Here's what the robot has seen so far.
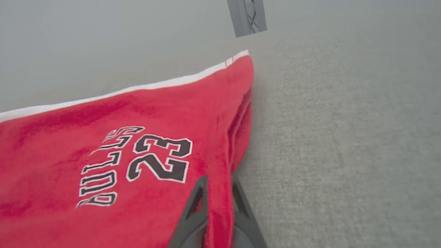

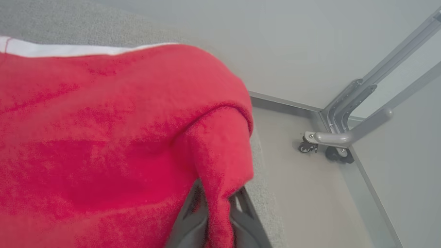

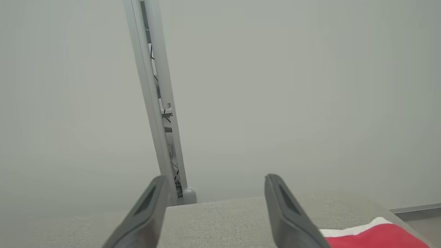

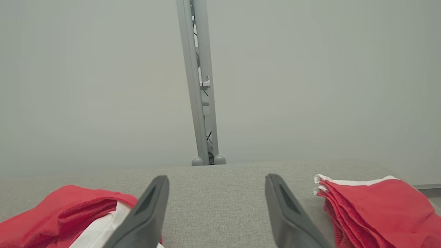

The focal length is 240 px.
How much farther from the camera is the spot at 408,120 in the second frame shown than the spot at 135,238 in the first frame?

597 millimeters

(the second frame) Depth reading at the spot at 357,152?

about 801 millimeters

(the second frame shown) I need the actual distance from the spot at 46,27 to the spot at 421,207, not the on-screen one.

about 829 millimeters

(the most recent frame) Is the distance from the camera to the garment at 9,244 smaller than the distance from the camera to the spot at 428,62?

yes

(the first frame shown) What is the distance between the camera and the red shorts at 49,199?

about 117 millimeters

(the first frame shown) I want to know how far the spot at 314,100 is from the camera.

about 143 millimeters

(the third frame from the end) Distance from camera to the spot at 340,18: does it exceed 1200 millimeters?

no

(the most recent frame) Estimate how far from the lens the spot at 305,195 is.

about 372 millimeters

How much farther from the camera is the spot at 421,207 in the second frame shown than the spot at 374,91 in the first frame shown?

458 millimeters

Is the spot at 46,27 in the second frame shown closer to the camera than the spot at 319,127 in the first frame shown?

no

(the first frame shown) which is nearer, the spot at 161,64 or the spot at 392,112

the spot at 392,112

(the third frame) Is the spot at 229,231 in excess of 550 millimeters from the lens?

no

